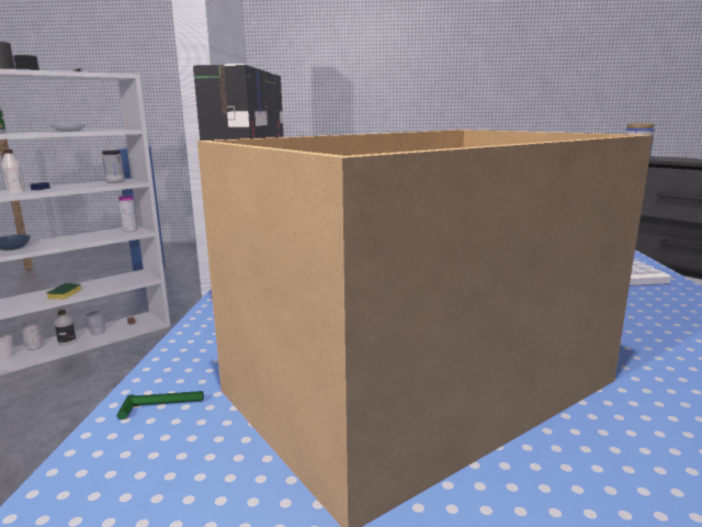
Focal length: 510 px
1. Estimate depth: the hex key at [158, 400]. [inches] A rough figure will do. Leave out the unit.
17
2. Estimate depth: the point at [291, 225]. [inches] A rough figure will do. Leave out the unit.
11
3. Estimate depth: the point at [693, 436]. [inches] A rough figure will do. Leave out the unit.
15
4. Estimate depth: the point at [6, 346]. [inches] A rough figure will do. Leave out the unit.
78
